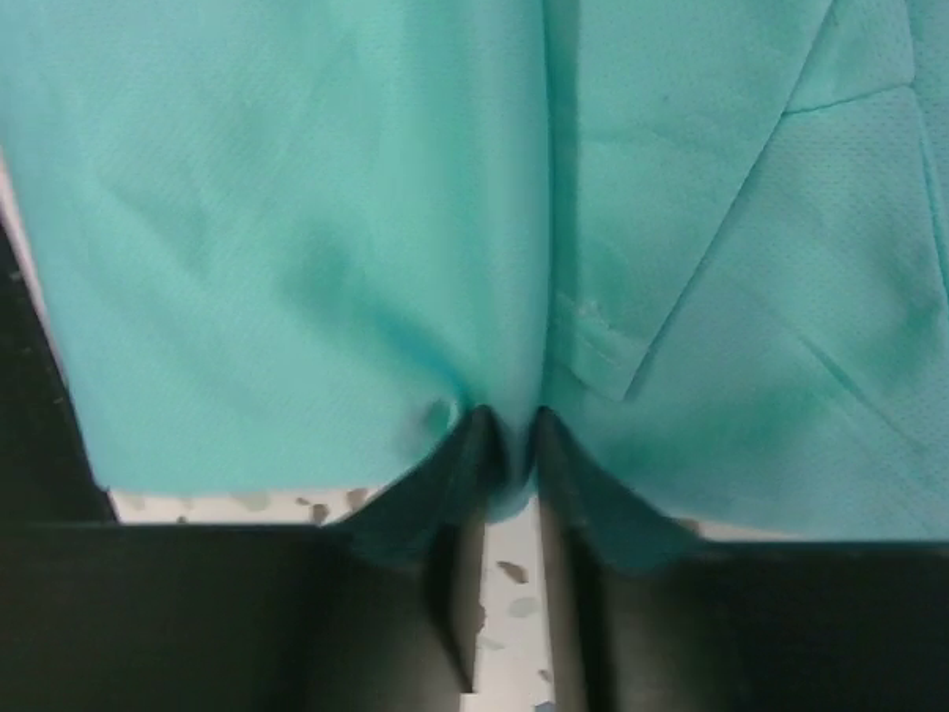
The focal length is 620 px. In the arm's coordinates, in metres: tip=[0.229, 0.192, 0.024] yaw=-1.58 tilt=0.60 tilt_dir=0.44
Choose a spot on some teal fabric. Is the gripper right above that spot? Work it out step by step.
Teal fabric: pixel (343, 205)
Going straight down, the gripper lands at: (518, 412)
Gap right in the picture ~ -0.047 m
Gap up in the picture ~ 0.050 m
Picture right, in the arm's axes = (cos(yaw), sin(yaw)) = (cos(-1.58), sin(-1.58)) = (-0.009, -1.000)
Picture up, in the arm's axes = (-sin(yaw), cos(yaw)) = (1.000, -0.009)
Move = gap right * picture right + gap up * picture up = -0.047 * (-0.009, -1.000) + 0.050 * (1.000, -0.009) = (0.050, 0.047) m
New position = tip + move = (0.229, 0.192) + (0.050, 0.047) = (0.279, 0.239) m
Length of the move = sqrt(0.050**2 + 0.047**2) = 0.069 m
Lined up (within 0.02 m)? 0.069 >= 0.02, so no
